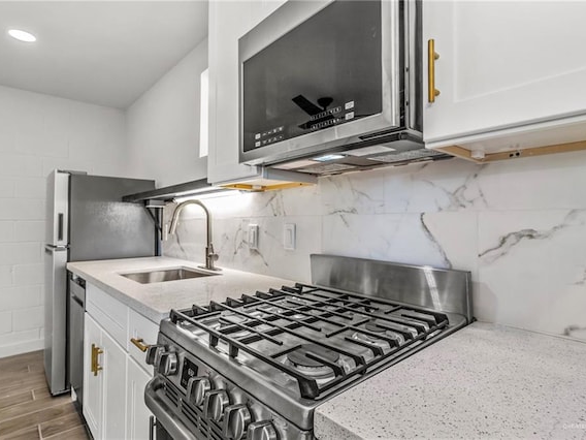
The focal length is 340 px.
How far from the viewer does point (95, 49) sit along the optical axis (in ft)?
7.85

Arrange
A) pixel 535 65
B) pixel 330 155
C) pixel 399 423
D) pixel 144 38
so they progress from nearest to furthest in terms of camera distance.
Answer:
pixel 399 423
pixel 535 65
pixel 330 155
pixel 144 38

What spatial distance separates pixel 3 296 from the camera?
303 centimetres

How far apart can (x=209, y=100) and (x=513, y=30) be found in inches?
47.3

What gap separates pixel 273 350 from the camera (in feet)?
2.54

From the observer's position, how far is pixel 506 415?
51 centimetres

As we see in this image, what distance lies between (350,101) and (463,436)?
721 millimetres

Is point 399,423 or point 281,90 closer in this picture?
point 399,423

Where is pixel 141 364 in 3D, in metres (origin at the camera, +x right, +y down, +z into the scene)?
(-0.54, 0.51, 1.20)

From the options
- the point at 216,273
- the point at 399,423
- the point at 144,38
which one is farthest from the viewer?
the point at 144,38

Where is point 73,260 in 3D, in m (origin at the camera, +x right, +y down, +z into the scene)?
(-1.58, 0.29, 2.41)

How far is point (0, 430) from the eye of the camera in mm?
1930

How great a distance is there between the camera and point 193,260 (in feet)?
7.95

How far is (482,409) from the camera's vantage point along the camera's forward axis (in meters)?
0.53

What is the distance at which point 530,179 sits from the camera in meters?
0.89

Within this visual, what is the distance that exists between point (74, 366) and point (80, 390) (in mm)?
224

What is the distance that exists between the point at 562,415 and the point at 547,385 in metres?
0.10

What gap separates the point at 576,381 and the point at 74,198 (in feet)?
9.13

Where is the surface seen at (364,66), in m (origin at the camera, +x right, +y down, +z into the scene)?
(0.17, -0.37, 0.82)

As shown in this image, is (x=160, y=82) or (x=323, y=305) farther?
(x=160, y=82)

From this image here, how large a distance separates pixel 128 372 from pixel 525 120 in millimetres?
1491

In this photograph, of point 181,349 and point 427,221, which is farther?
point 427,221

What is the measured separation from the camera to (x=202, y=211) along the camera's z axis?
231cm
